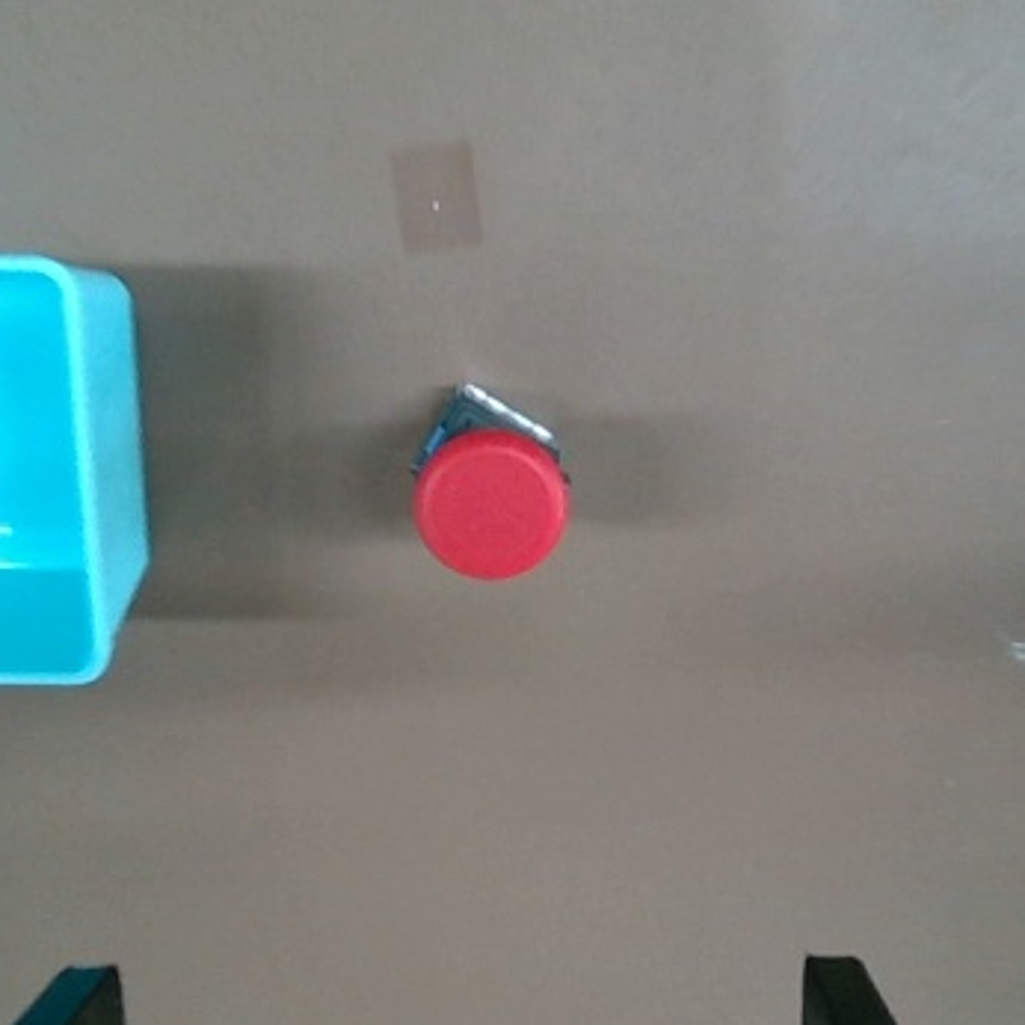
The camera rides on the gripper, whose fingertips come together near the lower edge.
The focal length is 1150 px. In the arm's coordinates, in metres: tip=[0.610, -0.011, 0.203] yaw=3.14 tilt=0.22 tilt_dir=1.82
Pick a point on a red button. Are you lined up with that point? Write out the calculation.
Red button: at (490, 490)
Spot straight below the gripper: (471, 550)
Gap right in the picture ≈ 0.006 m
Gap up in the picture ≈ 0.038 m
Picture right, in the arm's axes = (cos(yaw), sin(yaw)) = (cos(3.14), sin(3.14)) = (-1.000, 0.002)
Picture up, in the arm's axes = (-sin(yaw), cos(yaw)) = (-0.002, -1.000)
Move = gap right × picture right + gap up × picture up = 0.006 × (-1.000, 0.002) + 0.038 × (-0.002, -1.000) = (-0.006, -0.038) m
Goal = tip + move = (0.610, -0.011) + (-0.006, -0.038) = (0.604, -0.049) m
Length of the move = √((-0.006)² + (-0.038)²) = 0.038 m
Lined up (within 0.02 m)? 0.038 ≥ 0.02, so no
